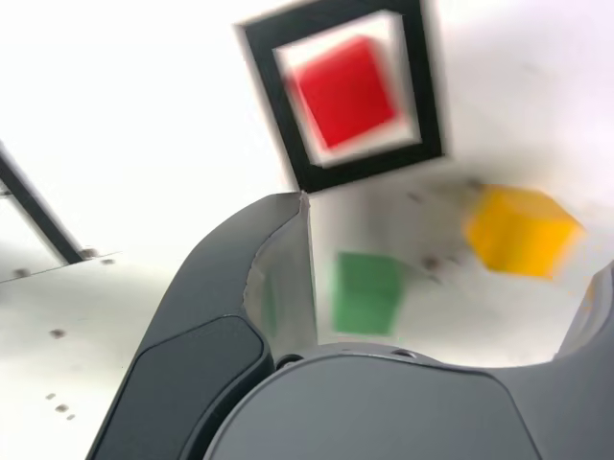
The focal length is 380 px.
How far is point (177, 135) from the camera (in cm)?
22.7
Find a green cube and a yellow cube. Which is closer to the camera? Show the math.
Green cube: at (367, 292), depth ≈ 24.8 cm
Yellow cube: at (518, 232), depth ≈ 20.5 cm
Depths: 20.5 < 24.8
Answer: yellow cube
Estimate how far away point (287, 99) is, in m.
0.213
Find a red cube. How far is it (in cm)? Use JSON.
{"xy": [345, 90], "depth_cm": 17.2}
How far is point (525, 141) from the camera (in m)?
0.221
